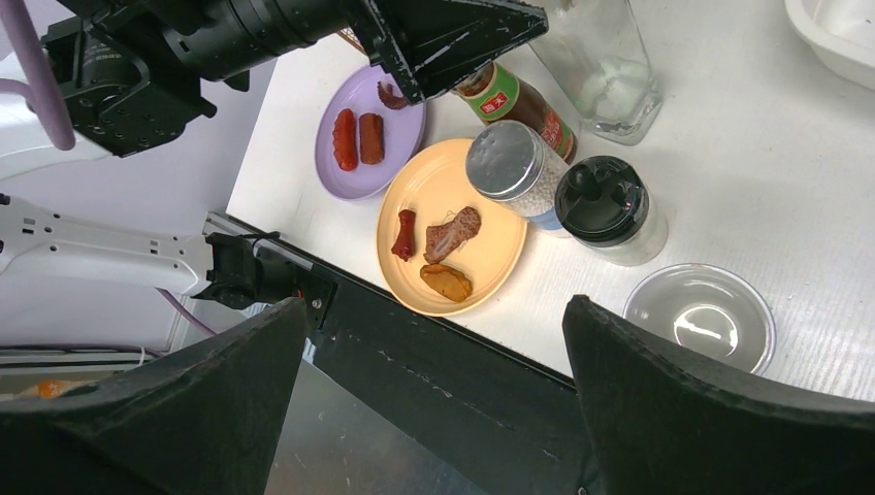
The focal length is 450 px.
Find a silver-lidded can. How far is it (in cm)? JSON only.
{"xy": [515, 169], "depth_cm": 31.0}
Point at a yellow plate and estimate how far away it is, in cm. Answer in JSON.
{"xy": [432, 191], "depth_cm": 53.4}
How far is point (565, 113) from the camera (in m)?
0.46
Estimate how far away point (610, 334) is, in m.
0.11
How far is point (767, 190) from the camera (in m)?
0.35
